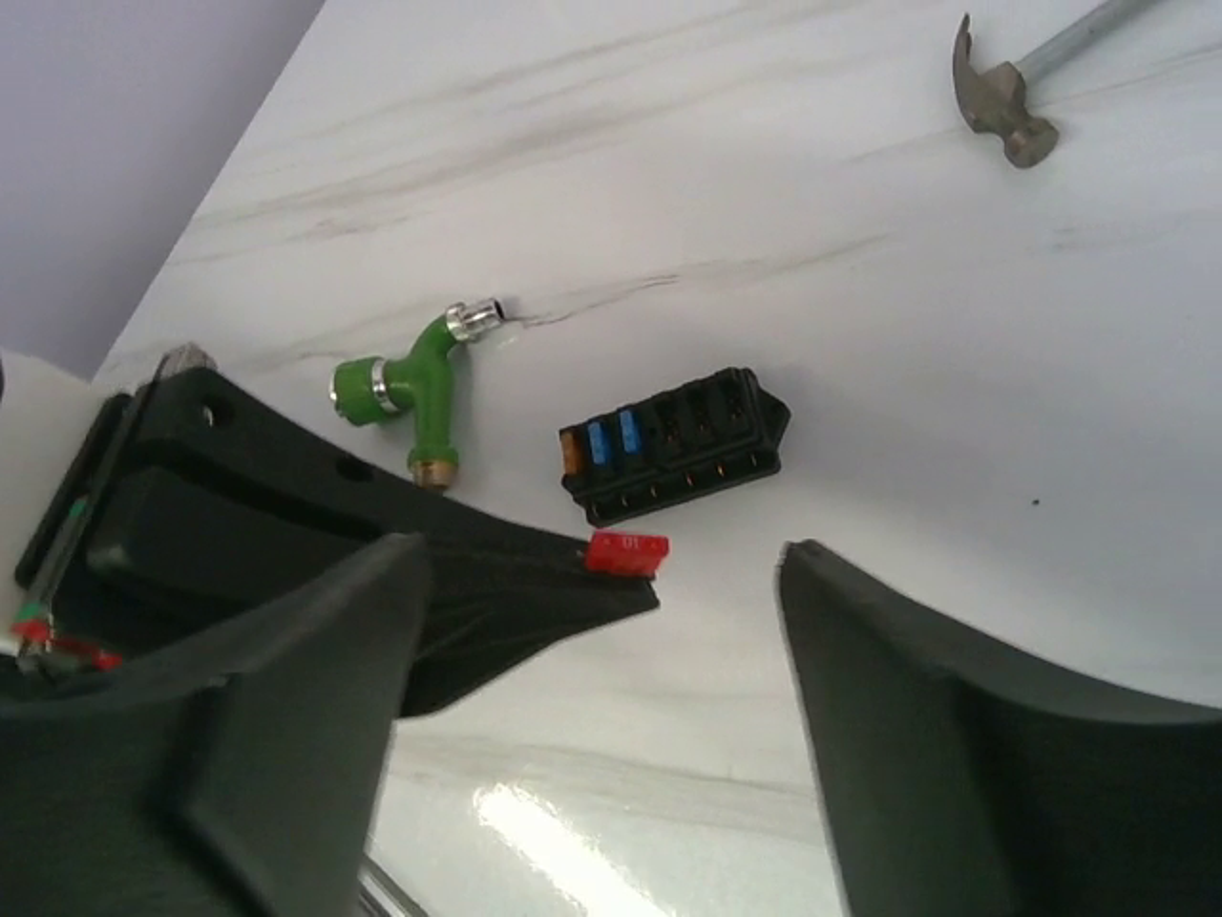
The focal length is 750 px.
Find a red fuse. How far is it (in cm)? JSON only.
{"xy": [617, 553], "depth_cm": 18.0}
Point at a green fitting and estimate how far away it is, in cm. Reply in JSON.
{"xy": [375, 390], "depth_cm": 41.6}
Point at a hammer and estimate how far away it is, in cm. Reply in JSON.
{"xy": [990, 96], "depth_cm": 32.7}
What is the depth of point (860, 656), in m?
0.105
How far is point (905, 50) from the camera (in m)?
0.370
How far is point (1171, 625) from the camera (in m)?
0.255
